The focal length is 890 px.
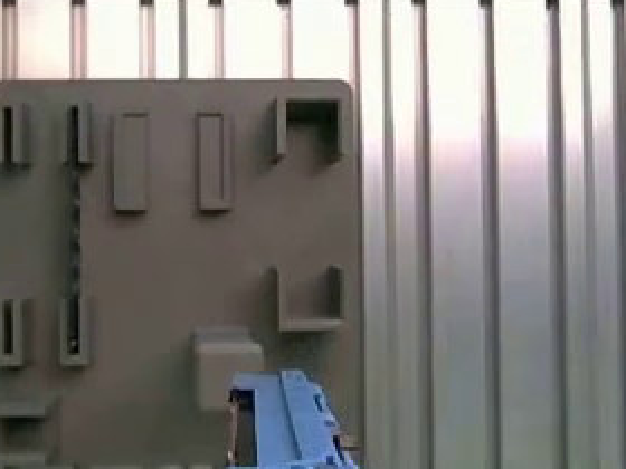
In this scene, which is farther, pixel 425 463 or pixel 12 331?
pixel 425 463

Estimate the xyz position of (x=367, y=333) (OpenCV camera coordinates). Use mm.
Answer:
(31, 57, 519)

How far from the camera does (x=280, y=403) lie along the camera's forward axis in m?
0.23

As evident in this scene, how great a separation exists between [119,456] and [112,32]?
242 mm

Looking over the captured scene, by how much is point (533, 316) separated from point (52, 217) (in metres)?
0.28

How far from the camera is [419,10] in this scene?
52.6 cm

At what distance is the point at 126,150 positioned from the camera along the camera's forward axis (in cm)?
48.5

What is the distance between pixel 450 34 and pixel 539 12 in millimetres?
55

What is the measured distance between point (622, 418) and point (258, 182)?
25.6 cm

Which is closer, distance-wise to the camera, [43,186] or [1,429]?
[1,429]

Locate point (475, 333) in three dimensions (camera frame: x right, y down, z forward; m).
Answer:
(0.093, 0.058, 0.527)

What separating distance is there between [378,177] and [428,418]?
0.14 m

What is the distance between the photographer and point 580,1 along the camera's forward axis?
1.757 feet

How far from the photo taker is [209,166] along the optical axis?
0.49m

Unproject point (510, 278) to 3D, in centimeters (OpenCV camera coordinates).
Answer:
(11.4, 2.5, 52.9)

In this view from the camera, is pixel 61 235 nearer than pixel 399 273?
Yes

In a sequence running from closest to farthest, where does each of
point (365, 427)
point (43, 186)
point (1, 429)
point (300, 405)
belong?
1. point (300, 405)
2. point (1, 429)
3. point (43, 186)
4. point (365, 427)

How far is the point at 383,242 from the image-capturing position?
1.707 ft

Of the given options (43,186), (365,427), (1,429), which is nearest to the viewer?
(1,429)

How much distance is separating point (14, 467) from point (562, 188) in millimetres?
355

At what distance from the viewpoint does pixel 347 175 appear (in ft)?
1.68

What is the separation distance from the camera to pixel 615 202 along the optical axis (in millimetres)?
537

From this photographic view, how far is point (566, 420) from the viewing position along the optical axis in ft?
1.75
